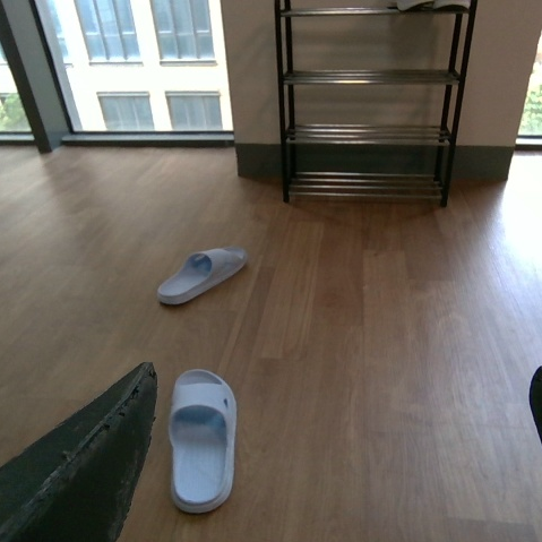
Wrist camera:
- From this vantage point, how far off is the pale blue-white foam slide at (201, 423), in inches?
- 26.5 inches, roughly.
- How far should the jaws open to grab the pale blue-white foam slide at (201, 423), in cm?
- 9.3 centimetres, roughly.
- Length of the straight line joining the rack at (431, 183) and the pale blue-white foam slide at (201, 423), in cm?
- About 121.5 centimetres, straight-line.
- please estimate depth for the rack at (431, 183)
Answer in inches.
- The depth is 62.2 inches.
